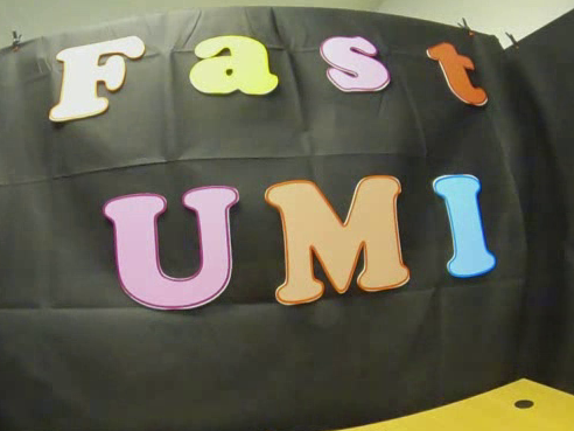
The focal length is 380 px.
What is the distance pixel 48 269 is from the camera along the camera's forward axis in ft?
2.271

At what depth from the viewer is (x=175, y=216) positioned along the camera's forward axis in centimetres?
77.7

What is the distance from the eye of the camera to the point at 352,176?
86.2 cm

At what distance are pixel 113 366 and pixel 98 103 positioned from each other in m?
0.739

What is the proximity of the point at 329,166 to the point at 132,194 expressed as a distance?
459mm

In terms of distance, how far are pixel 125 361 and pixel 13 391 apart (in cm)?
30.0

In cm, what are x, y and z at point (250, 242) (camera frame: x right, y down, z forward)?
(-7.8, 6.5, 78.5)

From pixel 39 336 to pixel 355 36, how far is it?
123.9 cm

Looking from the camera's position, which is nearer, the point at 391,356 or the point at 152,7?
the point at 391,356

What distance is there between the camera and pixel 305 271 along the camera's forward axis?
0.793m

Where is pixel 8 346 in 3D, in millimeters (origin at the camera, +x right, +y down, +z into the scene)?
(-610, 330, 603)

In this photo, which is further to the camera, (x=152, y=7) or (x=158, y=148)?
(x=152, y=7)

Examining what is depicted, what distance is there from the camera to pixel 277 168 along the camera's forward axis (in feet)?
2.746

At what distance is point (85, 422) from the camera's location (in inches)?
23.76

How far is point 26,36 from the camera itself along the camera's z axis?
884mm

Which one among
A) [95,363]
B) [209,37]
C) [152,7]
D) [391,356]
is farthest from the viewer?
[152,7]

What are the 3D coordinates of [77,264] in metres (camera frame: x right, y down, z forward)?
(-0.459, 0.118, 0.712)

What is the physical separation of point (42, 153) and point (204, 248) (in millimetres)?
505

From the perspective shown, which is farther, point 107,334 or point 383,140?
point 383,140

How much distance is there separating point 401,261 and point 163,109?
2.283 ft

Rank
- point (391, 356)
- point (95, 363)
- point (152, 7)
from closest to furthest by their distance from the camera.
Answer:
point (95, 363) < point (391, 356) < point (152, 7)

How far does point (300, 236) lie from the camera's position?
805 millimetres

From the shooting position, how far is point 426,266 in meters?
0.851
